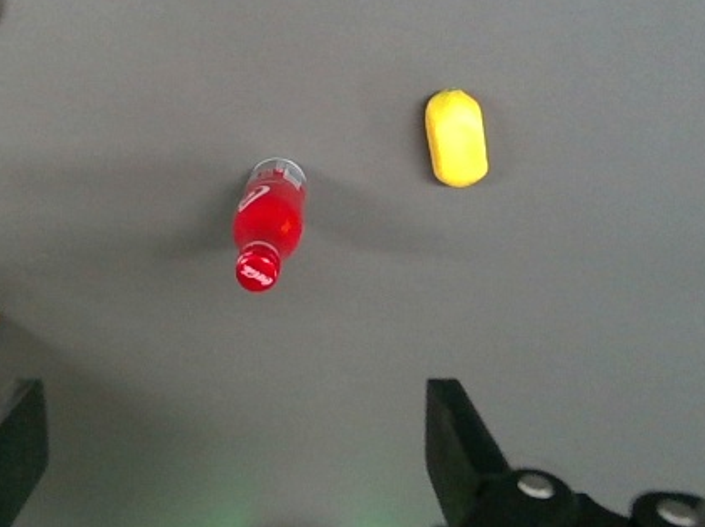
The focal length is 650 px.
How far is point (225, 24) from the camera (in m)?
0.55
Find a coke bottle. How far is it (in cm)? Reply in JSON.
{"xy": [267, 226], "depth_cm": 45.2}
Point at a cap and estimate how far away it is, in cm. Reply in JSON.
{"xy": [258, 260], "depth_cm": 40.9}
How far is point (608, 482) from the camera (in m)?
0.65
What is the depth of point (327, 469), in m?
0.67
